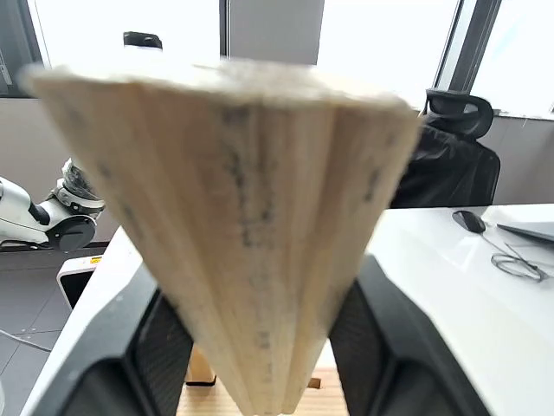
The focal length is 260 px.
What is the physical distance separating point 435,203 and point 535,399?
703 mm

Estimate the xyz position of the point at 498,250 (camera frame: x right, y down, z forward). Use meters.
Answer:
(0.594, 0.069, 0.679)

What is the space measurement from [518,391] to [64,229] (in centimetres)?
69.3

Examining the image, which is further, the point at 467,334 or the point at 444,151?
the point at 444,151

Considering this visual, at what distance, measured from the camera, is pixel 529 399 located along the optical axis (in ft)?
1.160

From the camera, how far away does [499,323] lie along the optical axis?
0.471m

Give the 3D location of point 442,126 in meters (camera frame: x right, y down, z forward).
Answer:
(0.626, -0.349, 0.946)

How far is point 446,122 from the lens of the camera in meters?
0.947

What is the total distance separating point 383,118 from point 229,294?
0.046 metres

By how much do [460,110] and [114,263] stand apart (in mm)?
1150

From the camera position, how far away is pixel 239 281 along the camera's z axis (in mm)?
58

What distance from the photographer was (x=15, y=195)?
12.22 inches

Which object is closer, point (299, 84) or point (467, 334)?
point (299, 84)

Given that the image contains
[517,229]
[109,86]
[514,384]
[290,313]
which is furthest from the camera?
[517,229]

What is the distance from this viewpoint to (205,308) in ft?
0.212

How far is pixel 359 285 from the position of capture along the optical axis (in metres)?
0.066

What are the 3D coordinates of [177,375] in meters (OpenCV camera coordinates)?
(-0.025, 0.042, 0.072)

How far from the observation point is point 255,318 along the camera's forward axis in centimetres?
6.4

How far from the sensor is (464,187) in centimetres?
87.8

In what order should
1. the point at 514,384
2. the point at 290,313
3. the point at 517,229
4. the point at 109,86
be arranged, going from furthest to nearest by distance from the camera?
the point at 517,229 > the point at 514,384 > the point at 290,313 > the point at 109,86

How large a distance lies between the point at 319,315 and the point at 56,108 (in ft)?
0.226

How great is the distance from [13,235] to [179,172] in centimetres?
42.1

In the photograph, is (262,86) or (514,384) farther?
(514,384)
